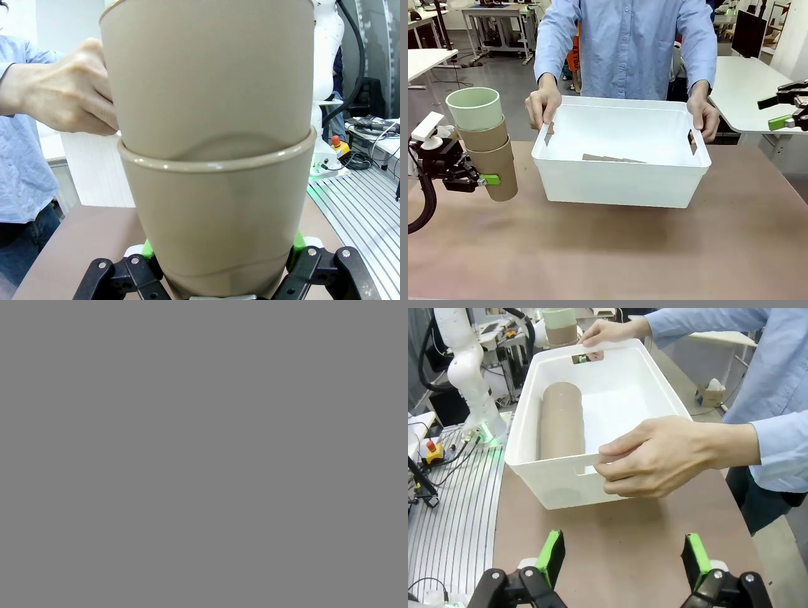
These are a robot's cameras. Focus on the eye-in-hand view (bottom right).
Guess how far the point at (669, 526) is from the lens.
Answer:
48.3 centimetres
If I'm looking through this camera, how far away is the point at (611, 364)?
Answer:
54.4 centimetres
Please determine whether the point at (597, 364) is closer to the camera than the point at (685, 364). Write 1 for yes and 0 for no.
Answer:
1
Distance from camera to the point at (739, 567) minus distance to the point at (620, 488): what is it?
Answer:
13.2 centimetres
